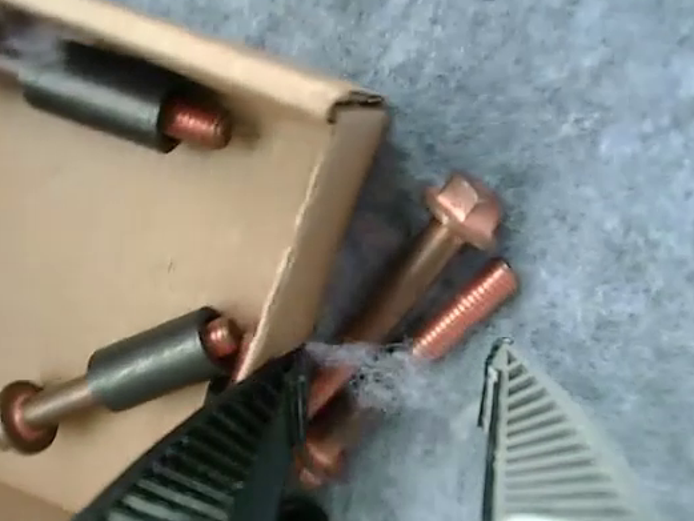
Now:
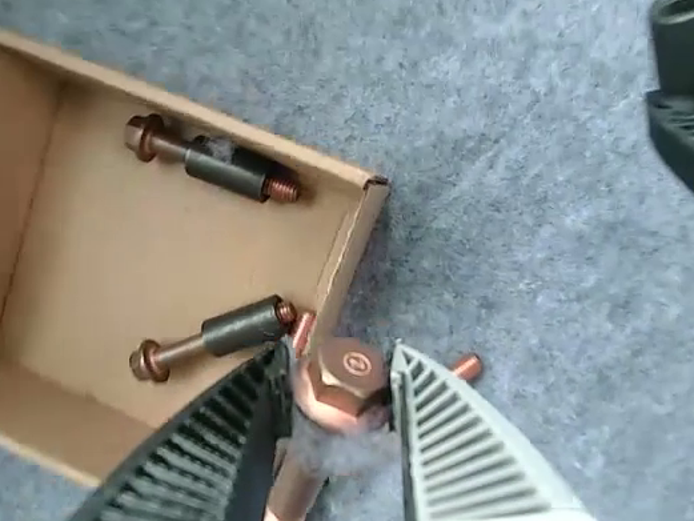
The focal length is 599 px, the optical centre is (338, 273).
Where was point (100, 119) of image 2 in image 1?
out of view
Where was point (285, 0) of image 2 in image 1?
out of view
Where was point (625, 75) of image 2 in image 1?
out of view
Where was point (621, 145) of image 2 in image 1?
out of view
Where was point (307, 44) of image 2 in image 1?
out of view
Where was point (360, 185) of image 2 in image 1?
moved
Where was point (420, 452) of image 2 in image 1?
on the gripper
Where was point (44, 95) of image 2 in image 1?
out of view
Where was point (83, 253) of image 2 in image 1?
out of view
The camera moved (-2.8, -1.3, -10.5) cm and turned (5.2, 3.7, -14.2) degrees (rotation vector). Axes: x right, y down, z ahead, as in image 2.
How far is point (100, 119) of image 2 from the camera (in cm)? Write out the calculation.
In image 1: out of view, so can't triangulate
Estimated depth ≈ 26.2 cm
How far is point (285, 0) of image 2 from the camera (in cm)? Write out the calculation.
In image 1: out of view, so can't triangulate
Estimated depth ≈ 24.1 cm
